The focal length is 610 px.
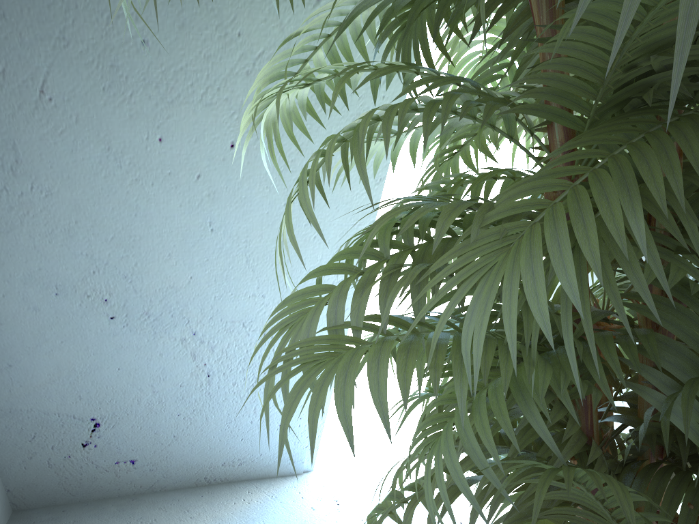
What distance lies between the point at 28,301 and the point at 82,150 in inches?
19.4

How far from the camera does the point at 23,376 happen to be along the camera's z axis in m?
1.76

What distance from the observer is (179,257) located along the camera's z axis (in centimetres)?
161

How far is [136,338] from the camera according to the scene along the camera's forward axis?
5.81ft

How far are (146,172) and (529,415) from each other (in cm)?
116

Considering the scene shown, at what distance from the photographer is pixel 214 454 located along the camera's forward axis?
226 centimetres

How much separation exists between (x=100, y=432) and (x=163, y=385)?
30 centimetres

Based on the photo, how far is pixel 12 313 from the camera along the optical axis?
1601 millimetres

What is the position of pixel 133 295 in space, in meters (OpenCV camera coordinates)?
(-0.59, 0.09, 1.66)

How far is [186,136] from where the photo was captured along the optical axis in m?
1.38

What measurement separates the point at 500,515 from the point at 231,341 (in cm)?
114

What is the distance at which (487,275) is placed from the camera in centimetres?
43

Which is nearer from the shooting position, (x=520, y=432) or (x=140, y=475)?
(x=520, y=432)

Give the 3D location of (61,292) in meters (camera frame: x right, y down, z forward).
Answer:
(-0.76, 0.08, 1.59)

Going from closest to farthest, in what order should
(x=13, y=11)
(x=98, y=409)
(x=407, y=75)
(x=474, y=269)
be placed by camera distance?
(x=474, y=269) < (x=407, y=75) < (x=13, y=11) < (x=98, y=409)

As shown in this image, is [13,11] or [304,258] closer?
[13,11]

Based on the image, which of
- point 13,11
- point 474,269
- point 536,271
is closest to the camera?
point 536,271

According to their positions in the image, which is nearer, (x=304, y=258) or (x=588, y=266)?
(x=588, y=266)

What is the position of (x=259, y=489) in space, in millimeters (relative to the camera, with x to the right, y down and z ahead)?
(-352, 886, 2355)

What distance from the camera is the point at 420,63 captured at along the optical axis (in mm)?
805

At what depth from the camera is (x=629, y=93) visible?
0.53m

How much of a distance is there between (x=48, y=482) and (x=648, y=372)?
7.14 feet

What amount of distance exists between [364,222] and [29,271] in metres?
0.88
